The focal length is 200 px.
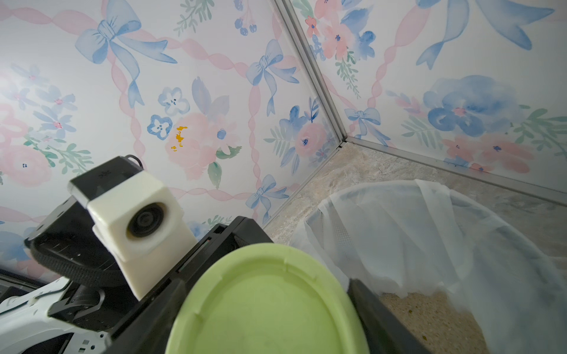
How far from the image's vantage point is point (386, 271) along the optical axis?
0.30 meters

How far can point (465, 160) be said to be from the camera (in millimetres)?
484

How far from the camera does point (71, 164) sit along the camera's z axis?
48.6 cm

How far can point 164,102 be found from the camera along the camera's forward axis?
527mm

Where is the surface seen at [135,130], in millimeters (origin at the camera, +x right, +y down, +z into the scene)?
(-354, -114, 518)

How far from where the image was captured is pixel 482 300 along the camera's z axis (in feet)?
0.73

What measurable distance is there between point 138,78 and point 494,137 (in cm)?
79.6

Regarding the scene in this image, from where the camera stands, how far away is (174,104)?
54.0 cm

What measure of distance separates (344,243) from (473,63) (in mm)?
381

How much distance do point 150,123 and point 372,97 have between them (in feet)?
2.06

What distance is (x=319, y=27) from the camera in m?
0.56

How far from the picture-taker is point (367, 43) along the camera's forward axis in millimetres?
486

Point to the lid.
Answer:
(269, 306)

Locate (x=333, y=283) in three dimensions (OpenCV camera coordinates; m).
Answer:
(0.029, 0.046, 0.091)

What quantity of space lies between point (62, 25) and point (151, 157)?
0.30 metres

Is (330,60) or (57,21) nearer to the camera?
(57,21)

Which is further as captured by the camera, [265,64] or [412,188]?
[265,64]
